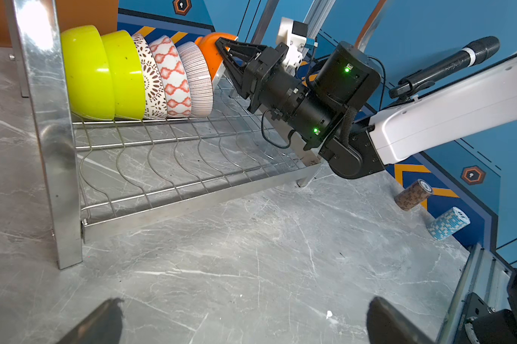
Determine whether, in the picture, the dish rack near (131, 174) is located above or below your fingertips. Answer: above
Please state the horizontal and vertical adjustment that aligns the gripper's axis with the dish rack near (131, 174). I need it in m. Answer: 0.161 m to the left, 0.081 m down
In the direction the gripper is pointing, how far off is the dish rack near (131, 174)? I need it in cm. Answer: approx. 25.2 cm
